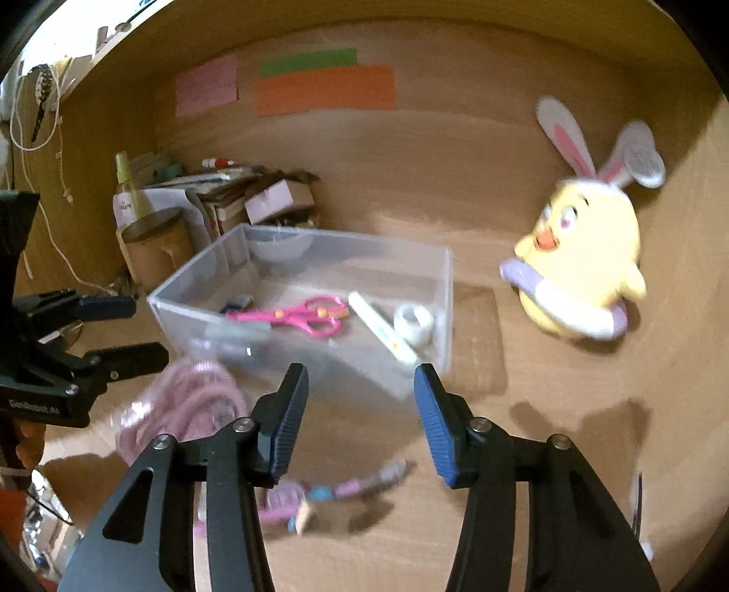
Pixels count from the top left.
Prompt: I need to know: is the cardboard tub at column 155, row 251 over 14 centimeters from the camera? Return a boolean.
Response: True

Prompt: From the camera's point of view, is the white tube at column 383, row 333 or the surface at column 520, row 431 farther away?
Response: The white tube at column 383, row 333.

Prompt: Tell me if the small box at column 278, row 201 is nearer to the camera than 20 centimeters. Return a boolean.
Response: False

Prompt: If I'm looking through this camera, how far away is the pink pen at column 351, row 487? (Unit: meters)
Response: 0.150 meters.

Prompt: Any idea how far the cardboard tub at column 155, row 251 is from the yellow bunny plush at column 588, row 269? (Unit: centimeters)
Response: 45.6 centimeters.

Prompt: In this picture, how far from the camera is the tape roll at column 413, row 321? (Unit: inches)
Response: 10.6 inches.

